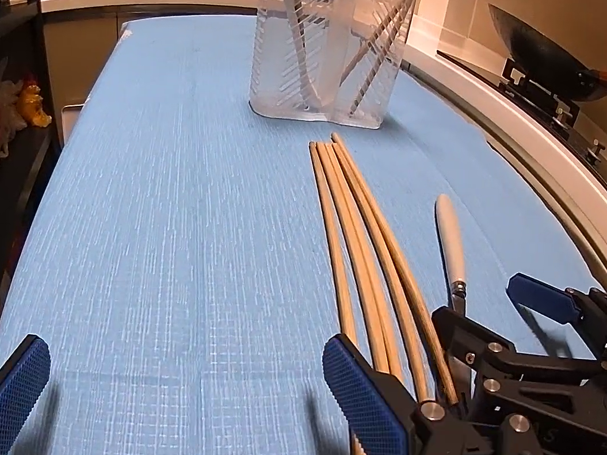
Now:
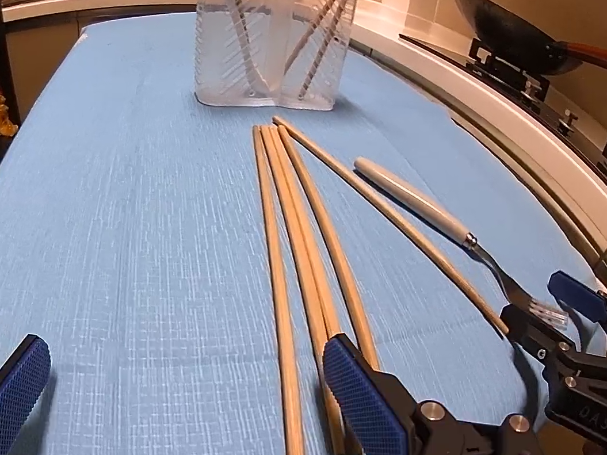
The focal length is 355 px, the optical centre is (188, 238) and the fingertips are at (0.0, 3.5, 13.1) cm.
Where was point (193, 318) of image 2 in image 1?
[270, 334]
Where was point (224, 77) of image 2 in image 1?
[282, 90]
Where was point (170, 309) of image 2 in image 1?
[249, 324]
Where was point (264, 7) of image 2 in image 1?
[324, 23]
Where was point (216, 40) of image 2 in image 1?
[275, 52]
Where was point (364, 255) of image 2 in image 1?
[418, 280]
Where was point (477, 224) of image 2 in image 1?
[506, 251]
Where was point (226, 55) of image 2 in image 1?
[286, 68]
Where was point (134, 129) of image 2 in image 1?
[192, 134]
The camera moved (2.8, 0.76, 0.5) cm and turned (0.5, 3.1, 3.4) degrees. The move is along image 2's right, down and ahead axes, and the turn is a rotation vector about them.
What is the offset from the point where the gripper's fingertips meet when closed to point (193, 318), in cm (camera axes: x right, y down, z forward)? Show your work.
Match in image 1: (270, 334)
Lens distortion: small
Without the rotation = (270, 334) rotated by (-0.5, -3.1, -3.4) degrees = (256, 332)
Disparity in x = 256 - 193 = 63 px
Pixels from centre = 256 - 188 = 68 px
Depth = (focal length * move right - pixels from centre * move ahead) / disparity = (355 * 2.8 - 68 * 0.5) / 63 = (994 - 34) / 63 = 960 / 63 = 15.2 cm
Right of the camera = (x - centre x) * depth / focal length = (193 - 188) * 15.2 / 355 = 0.2 cm
Down from the camera = (y - centre y) * depth / focal length = (318 - 238) * 15.2 / 355 = 3.4 cm
From the fingertips = (right, down, depth) - fingertips = (0.2, 3.4, 15.2) - (0.0, 3.5, 13.1) = (0.2, -0.1, 2.1) cm
Between the fingers? no
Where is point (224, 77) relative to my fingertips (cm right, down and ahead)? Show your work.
Match in image 1: (282, 90)
Lens distortion: too large to triangulate
Depth ~ 28.9 cm
Right of the camera ~ 3.2 cm
Down from the camera ~ -14.2 cm
From the fingertips = (right, down, depth) - fingertips = (3.2, -14.2, 28.9) - (0.0, 3.5, 13.1) = (3.2, -17.7, 15.8) cm
Between the fingers? no
